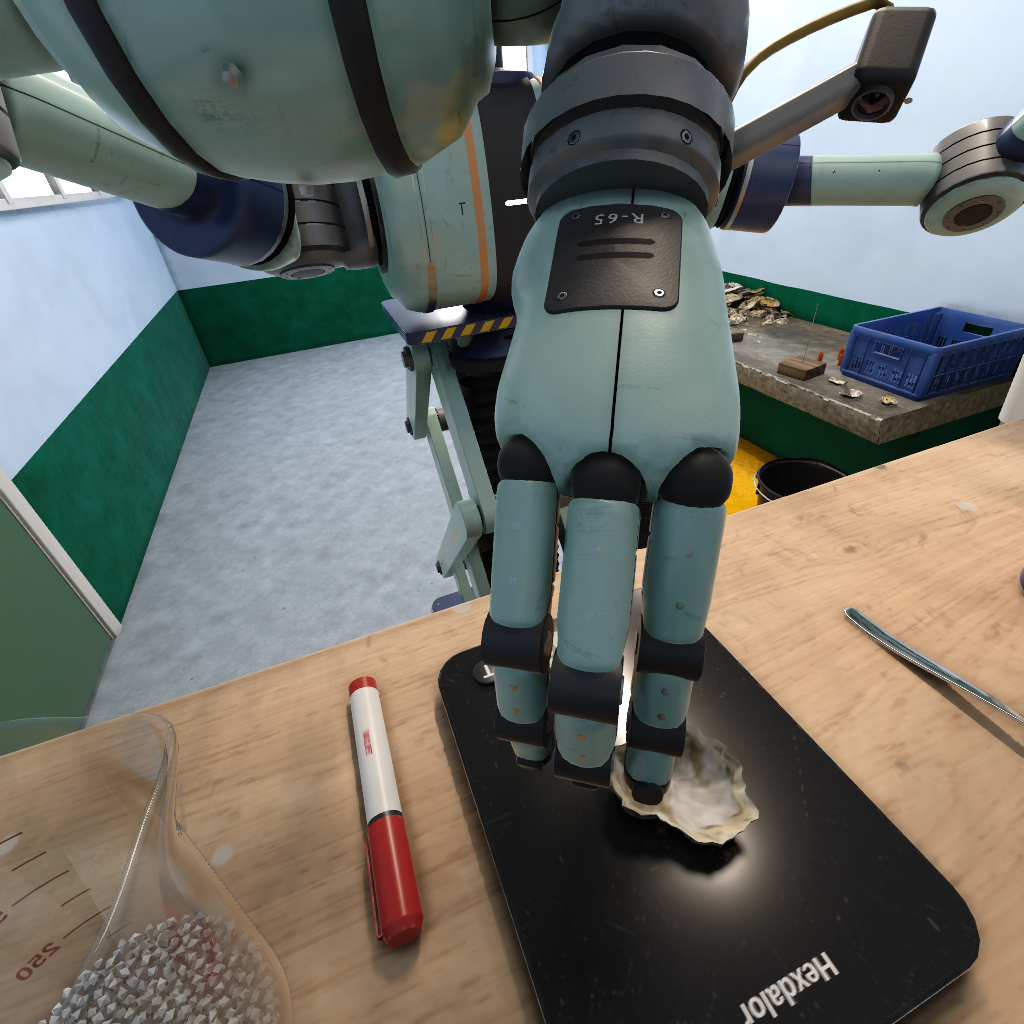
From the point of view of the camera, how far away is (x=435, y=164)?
1.613 feet

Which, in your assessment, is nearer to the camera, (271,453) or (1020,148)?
(1020,148)

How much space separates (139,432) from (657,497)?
2731mm

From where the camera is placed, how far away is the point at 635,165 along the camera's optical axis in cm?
13.9

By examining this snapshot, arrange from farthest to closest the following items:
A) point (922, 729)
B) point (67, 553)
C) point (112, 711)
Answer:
point (67, 553), point (112, 711), point (922, 729)

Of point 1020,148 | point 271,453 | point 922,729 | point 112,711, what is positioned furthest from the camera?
point 271,453

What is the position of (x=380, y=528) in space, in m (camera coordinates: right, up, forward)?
(-0.516, -0.065, 1.982)

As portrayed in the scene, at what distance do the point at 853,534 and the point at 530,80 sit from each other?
537mm

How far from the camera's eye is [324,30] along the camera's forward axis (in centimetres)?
13.9

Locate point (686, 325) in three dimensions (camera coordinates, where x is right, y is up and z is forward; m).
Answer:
(0.043, 0.045, 0.123)

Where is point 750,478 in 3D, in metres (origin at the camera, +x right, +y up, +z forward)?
(0.974, 0.137, 2.065)

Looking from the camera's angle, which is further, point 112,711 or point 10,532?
point 112,711

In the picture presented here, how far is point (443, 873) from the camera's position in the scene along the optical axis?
0.238m

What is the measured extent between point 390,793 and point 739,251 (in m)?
2.982

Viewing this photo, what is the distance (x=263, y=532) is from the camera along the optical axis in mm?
2023

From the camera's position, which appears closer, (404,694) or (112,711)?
(404,694)

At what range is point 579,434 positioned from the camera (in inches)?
4.61

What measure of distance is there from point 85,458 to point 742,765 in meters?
2.189

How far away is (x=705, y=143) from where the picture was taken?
0.459 ft

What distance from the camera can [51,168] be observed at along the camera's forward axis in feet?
0.933

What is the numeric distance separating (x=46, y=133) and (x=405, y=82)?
0.250m

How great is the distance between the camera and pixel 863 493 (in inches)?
17.90

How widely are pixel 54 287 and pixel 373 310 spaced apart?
246.2 cm
